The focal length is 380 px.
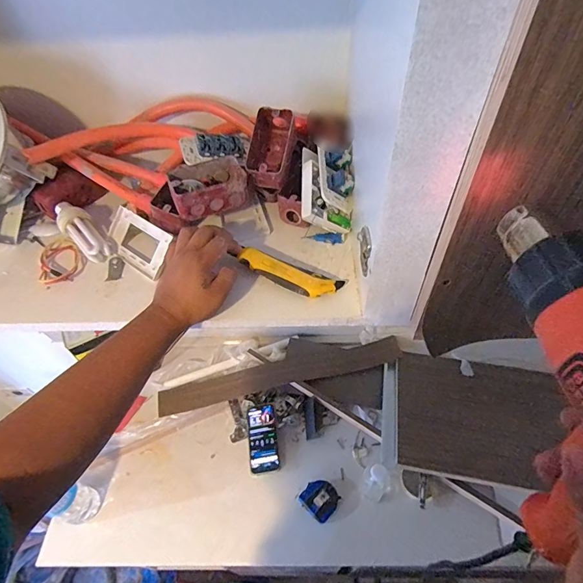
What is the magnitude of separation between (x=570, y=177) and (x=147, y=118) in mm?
592

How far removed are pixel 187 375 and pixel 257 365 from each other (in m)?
0.21

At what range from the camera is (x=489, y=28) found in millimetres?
242

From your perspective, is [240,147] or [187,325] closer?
[187,325]

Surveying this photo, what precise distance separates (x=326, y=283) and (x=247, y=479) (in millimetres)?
664

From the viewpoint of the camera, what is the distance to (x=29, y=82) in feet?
2.27

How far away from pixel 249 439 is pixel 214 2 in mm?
982

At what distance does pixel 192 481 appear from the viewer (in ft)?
3.11

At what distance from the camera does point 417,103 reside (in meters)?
0.28

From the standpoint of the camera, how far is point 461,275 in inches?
15.56

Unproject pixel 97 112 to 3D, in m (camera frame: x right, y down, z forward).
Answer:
(-0.415, -0.383, 0.815)

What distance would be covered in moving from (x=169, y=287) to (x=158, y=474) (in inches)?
27.64

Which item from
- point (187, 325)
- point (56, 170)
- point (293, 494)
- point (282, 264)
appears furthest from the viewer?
point (293, 494)

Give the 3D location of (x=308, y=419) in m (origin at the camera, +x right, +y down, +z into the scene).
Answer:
(0.045, 0.338, 1.009)

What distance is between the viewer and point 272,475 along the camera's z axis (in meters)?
0.94

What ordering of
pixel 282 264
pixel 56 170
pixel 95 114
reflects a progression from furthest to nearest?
pixel 95 114 → pixel 56 170 → pixel 282 264

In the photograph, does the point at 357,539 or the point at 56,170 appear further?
the point at 357,539

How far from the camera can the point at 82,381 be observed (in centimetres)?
38.4

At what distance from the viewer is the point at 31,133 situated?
2.174ft

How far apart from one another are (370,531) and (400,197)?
2.696 feet

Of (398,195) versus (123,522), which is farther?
(123,522)

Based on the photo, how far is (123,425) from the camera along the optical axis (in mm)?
1040

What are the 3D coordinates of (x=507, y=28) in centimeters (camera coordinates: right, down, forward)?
(13.7, -16.7, 24.1)
